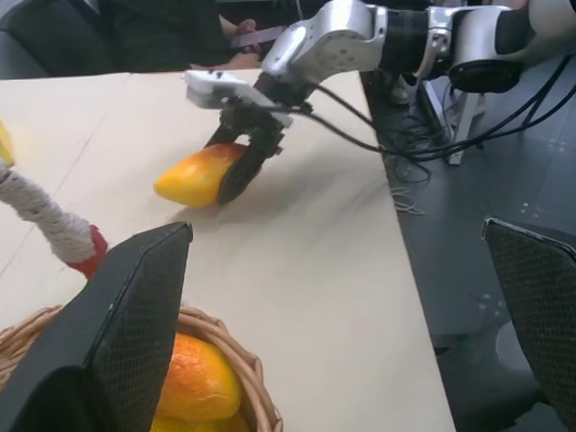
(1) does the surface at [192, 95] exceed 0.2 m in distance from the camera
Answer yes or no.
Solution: Yes
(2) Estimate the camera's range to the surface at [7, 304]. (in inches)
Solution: 15.1 in.
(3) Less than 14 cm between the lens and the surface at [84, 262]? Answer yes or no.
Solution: No
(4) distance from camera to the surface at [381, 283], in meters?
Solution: Roughly 0.380 m.
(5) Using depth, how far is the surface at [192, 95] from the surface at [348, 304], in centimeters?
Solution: They're about 22.7 cm apart.
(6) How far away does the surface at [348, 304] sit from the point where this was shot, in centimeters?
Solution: 36.5 cm.
